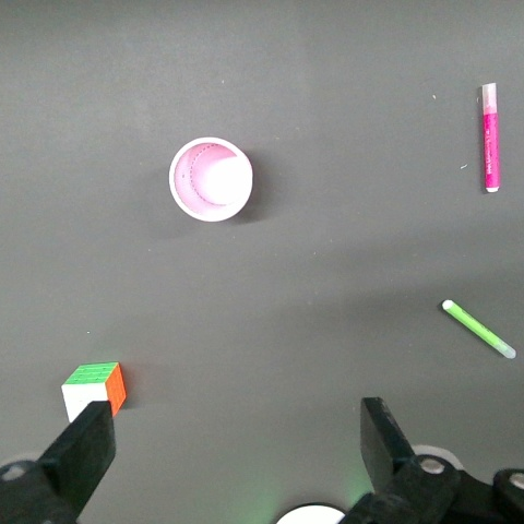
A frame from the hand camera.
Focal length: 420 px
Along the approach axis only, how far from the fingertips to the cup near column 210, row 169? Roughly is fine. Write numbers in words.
three hundred ninety-eight millimetres
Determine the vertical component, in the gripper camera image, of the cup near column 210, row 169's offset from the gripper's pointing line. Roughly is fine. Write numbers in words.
one hundred fifty-three millimetres up
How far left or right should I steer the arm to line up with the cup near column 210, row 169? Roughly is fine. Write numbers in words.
sixty-two millimetres to the left
